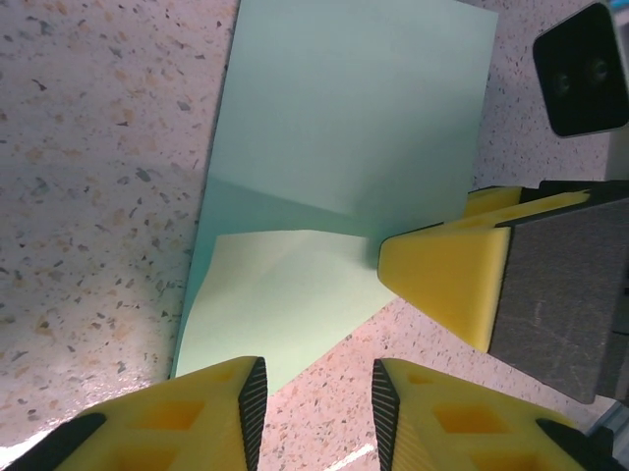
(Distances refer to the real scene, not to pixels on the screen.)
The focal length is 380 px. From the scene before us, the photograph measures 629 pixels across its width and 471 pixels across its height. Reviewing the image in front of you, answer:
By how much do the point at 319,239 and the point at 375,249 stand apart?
0.100 feet

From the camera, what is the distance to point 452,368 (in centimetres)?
23.1

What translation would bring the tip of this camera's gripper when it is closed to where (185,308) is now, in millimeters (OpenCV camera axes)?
(-46, -9, 38)

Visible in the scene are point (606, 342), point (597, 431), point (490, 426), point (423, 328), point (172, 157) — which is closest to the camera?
point (490, 426)

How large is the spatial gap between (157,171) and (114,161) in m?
0.013

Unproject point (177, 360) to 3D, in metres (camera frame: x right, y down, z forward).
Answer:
(-0.047, 0.043, 0.131)

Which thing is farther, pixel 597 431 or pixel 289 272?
pixel 597 431

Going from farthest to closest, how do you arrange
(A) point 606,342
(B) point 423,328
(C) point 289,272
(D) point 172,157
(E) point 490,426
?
1. (B) point 423,328
2. (C) point 289,272
3. (D) point 172,157
4. (A) point 606,342
5. (E) point 490,426

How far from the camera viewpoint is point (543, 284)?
101 millimetres

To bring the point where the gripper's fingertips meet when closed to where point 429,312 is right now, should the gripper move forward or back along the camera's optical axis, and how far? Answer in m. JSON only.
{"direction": "forward", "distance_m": 0.023}

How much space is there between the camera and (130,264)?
0.392ft

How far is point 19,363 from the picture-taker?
0.343ft

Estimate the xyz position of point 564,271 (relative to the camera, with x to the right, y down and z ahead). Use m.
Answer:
(0.066, 0.010, 0.100)

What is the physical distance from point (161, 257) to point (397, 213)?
4.23 inches

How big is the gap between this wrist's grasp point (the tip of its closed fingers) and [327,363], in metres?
0.082

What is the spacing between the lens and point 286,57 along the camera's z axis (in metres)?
0.146

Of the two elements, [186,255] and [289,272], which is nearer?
[186,255]

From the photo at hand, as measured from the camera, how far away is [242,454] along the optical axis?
0.243 feet

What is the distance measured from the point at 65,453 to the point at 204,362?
3.34 inches

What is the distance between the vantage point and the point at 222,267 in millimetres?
138

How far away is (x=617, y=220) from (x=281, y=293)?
11.1 centimetres

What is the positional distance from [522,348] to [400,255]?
45 millimetres

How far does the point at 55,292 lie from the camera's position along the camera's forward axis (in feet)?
0.355

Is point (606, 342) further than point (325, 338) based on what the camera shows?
No

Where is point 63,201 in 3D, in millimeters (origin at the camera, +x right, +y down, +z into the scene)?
(-71, -9, 108)

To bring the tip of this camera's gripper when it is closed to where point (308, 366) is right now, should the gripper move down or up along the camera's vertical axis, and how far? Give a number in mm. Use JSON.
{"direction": "down", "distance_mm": 22}

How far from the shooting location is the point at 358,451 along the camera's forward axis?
7.39 inches
